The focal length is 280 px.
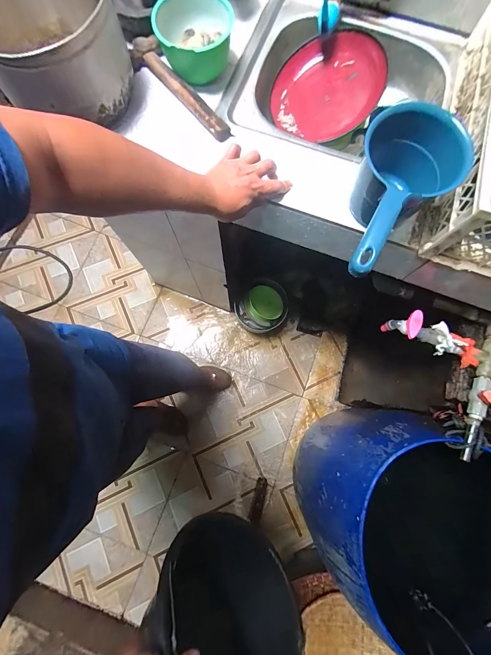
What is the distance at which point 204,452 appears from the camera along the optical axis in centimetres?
124.9

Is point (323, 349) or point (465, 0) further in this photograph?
point (323, 349)

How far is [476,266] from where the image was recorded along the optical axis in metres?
0.460

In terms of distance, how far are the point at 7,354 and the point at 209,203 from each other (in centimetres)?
31.3

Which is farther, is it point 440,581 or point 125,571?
point 125,571

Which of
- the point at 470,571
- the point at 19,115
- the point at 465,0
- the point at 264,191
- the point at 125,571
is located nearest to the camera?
the point at 19,115

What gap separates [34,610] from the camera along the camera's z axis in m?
1.055

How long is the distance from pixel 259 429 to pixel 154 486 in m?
0.500

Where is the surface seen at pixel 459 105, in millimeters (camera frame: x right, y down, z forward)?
(398, -414, 530)

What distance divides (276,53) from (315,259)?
30.22 inches

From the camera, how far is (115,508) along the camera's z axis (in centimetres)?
116.5

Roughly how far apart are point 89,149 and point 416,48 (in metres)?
0.702

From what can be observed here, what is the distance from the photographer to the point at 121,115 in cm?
50.3

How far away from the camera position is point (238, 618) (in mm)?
594

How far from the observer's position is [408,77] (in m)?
0.615

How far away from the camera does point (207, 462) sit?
1243 millimetres

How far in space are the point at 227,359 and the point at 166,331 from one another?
321 millimetres

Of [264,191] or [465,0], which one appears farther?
[465,0]

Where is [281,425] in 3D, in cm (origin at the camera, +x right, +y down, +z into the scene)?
(16.1, 43.8, 128.0)

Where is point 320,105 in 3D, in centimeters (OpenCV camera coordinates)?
(15.5, -45.7, 58.6)

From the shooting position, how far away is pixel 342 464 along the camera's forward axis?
0.657 m

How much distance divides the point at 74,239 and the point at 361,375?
1.471 metres

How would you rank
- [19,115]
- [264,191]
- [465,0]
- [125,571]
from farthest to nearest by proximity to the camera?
1. [125,571]
2. [465,0]
3. [264,191]
4. [19,115]
